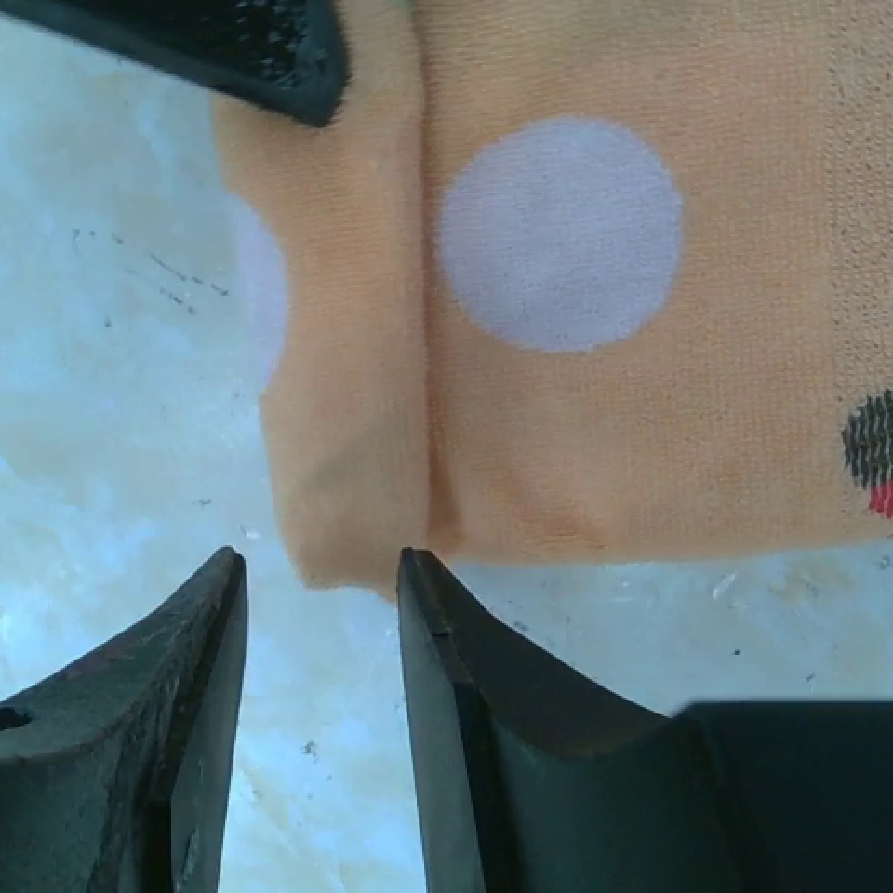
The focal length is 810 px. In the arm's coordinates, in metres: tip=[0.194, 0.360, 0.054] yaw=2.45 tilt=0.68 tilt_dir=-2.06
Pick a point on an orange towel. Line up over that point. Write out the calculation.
Orange towel: at (691, 252)
Going straight down, the gripper lands at: (343, 532)
Offset right in the picture ≈ 0.064 m
Offset up in the picture ≈ 0.057 m
Picture right, in the arm's axes = (cos(yaw), sin(yaw)) = (cos(2.45), sin(2.45)) = (-0.770, 0.638)
Picture up, in the arm's axes = (-sin(yaw), cos(yaw)) = (-0.638, -0.770)
Move = offset right × picture right + offset up × picture up = 0.064 × (-0.770, 0.638) + 0.057 × (-0.638, -0.770) = (-0.086, -0.003) m
Target = tip + move = (0.194, 0.360) + (-0.086, -0.003) = (0.108, 0.357) m
Length of the move = √((-0.086)² + (-0.003)²) = 0.086 m
Already lined up (within 0.02 m)? 0.086 ≥ 0.02, so no
